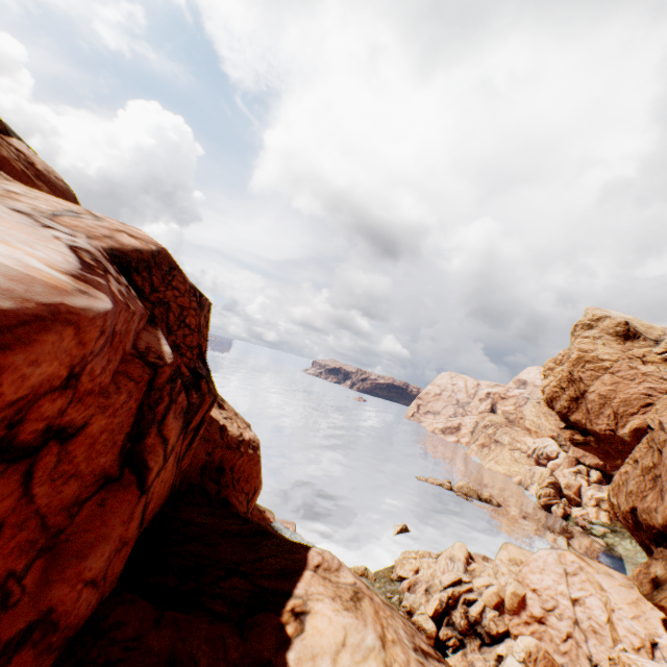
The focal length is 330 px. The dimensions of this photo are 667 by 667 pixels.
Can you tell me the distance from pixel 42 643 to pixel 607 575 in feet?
116

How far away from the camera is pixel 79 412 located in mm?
5223

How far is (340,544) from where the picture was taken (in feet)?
130

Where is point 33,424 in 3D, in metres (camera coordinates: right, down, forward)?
(-3.87, 1.18, 4.31)

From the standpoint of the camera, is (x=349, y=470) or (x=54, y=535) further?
(x=349, y=470)

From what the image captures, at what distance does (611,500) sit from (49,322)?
35.2 metres

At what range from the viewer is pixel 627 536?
64.8 meters

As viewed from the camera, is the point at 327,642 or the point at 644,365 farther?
the point at 644,365

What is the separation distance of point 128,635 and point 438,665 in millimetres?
7280

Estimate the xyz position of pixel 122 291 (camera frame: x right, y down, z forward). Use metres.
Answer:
(-4.44, -0.89, 7.02)

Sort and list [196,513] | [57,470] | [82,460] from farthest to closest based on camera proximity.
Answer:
1. [196,513]
2. [82,460]
3. [57,470]

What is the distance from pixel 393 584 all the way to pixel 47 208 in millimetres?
40530

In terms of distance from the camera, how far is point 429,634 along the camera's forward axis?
85.6ft

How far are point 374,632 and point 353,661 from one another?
91 cm

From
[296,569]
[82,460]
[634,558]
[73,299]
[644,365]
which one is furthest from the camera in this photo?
[634,558]

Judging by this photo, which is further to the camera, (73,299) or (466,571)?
(466,571)

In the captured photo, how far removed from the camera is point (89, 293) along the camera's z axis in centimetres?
492

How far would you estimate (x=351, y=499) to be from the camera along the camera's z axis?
52.9m

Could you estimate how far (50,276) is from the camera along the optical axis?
4586mm

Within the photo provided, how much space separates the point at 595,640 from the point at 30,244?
37742 mm

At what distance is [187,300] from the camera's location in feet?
36.5

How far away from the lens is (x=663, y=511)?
18.6 m

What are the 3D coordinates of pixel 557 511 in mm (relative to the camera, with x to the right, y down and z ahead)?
(48095, 38229, 71750)
